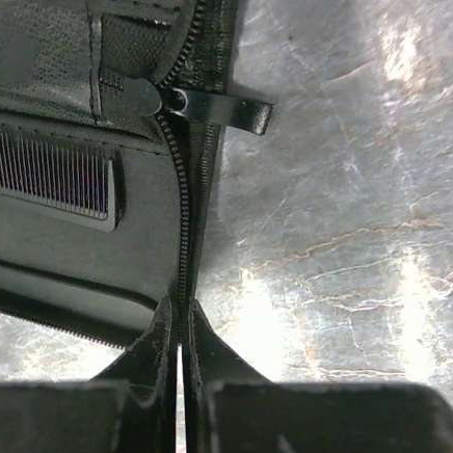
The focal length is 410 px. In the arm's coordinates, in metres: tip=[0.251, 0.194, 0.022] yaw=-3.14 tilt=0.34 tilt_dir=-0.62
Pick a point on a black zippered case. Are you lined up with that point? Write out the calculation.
Black zippered case: pixel (37, 137)
Going straight down, the gripper lands at: (191, 282)
Error right in the picture ≈ -0.047 m
Error up in the picture ≈ 0.058 m
Picture right, in the arm's axes = (cos(yaw), sin(yaw)) = (cos(-3.14), sin(-3.14)) = (-1.000, -0.002)
Picture up, in the arm's axes = (-sin(yaw), cos(yaw)) = (0.002, -1.000)
Move = error right × picture right + error up × picture up = -0.047 × (-1.000, -0.002) + 0.058 × (0.002, -1.000) = (0.047, -0.058) m
New position = tip + move = (0.251, 0.194) + (0.047, -0.058) = (0.298, 0.136) m
Length of the move = √(0.047² + (-0.058)²) = 0.075 m
Lined up (within 0.02 m)? 0.075 ≥ 0.02, so no
